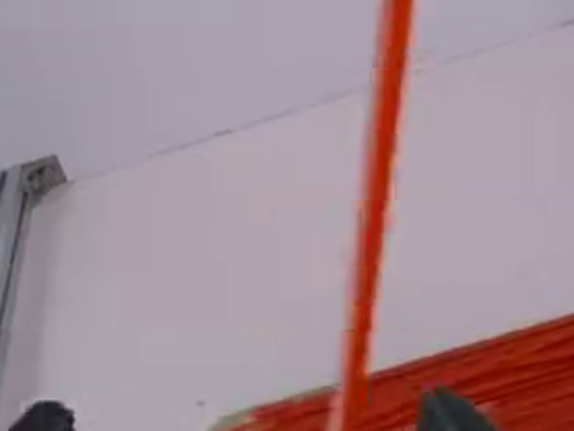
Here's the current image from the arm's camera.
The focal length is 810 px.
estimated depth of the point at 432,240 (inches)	27.1
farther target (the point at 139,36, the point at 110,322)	point at 139,36
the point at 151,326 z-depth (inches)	27.0
